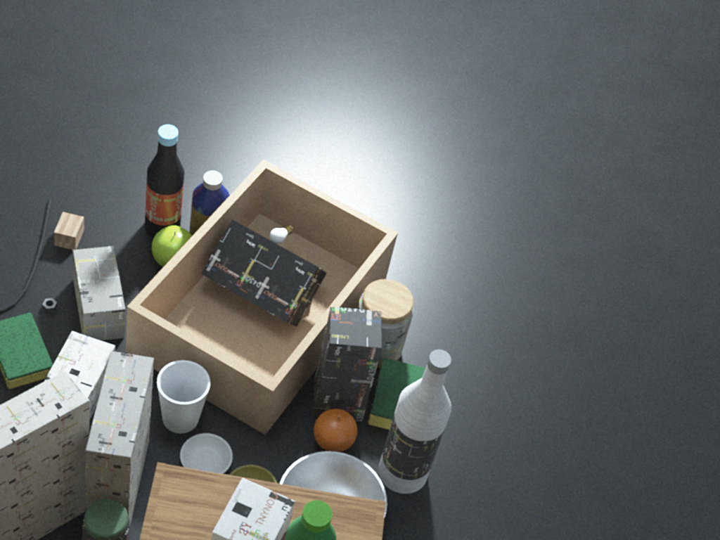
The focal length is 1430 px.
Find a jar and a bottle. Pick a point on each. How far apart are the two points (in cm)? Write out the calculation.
Jar: pixel (106, 521), depth ≈ 191.9 cm
Bottle: pixel (164, 184), depth ≈ 228.0 cm
Offset in the image plane ≈ 47.5 cm
Depth offset = 228.0 - 191.9 = 36.1 cm
Total distance = sqrt(offset in the image plane^2 + depth offset^2) = sqrt(47.5^2 + 36.1^2) = 59.7 cm
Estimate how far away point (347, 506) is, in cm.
164.1
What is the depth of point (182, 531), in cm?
159.1
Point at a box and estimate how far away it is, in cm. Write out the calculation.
Pixel: (98, 293)
Edge pixels: (91, 248), (106, 339)
Size in the image = sqrt((106 - 91)^2 + (339 - 248)^2) = 92 px
Actual size ≈ 14.6 cm
Depth = focal length * actual size / size in the image = 1430 * 14.6 / 92 = 226.9 cm
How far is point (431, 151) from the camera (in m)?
2.61
